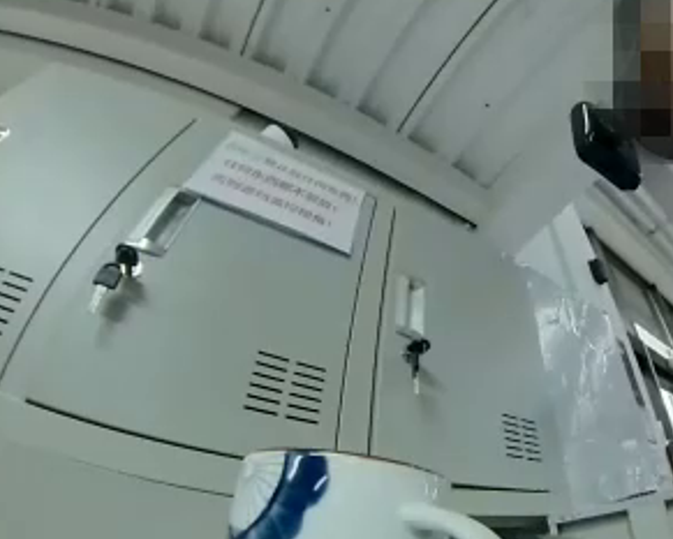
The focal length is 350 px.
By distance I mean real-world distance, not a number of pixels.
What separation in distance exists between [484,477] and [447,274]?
30.6 cm

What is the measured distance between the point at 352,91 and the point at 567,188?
99.8 centimetres

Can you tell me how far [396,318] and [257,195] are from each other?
0.23 m

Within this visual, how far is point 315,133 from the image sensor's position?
4.866 ft

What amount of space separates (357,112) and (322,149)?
9.71 inches

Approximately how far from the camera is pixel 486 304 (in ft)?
1.68

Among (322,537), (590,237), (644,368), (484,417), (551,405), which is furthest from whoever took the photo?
(590,237)

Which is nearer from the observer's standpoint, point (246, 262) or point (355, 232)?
point (246, 262)

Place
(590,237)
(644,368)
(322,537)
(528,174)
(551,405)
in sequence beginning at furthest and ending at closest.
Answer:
(590,237)
(644,368)
(528,174)
(551,405)
(322,537)

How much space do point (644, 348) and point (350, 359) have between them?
3347mm

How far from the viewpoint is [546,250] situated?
1910 millimetres

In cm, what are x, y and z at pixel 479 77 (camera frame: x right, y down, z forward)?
(51.6, -82.8, 136.4)

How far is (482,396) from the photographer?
0.38m

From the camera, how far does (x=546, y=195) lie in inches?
53.10

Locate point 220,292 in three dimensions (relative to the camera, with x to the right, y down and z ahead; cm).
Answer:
(-11.3, 2.0, 36.9)

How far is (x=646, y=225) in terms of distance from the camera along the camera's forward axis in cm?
345.6

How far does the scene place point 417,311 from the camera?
17.18 inches

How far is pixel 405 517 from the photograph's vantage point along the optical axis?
0.09m

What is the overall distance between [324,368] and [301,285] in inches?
4.03

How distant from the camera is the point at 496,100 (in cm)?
140.3

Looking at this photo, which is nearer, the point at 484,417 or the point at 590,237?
the point at 484,417

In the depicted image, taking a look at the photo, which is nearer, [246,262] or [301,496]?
[301,496]

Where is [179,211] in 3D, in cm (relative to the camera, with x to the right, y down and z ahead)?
(-17.3, -6.6, 41.7)
